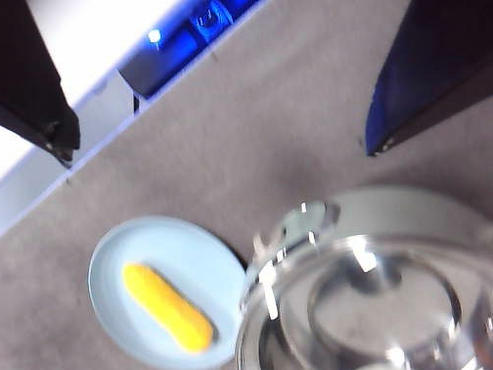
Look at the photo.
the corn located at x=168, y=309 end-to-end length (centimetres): 13.7
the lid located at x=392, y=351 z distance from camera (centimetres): 44.6
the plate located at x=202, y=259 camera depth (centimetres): 49.8
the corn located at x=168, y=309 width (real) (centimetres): 4.1
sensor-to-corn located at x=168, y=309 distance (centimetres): 50.5
